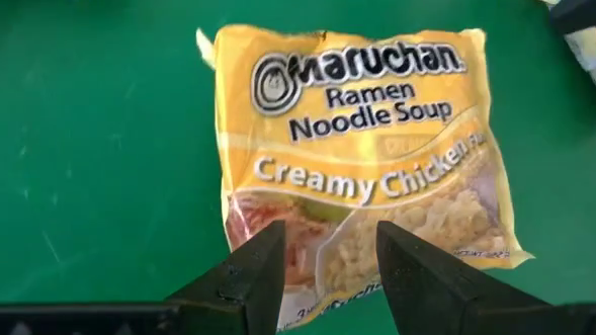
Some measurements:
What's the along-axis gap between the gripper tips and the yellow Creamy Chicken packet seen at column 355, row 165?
0.7 in
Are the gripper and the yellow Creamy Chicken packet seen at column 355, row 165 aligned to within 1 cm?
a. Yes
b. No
b
